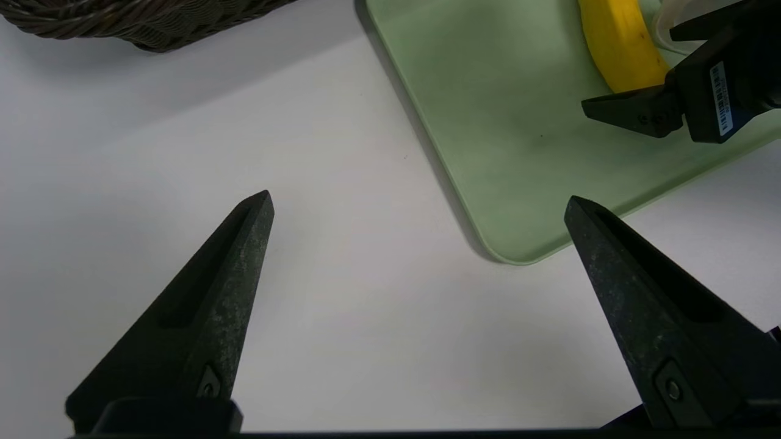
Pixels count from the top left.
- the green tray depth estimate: 324 millimetres.
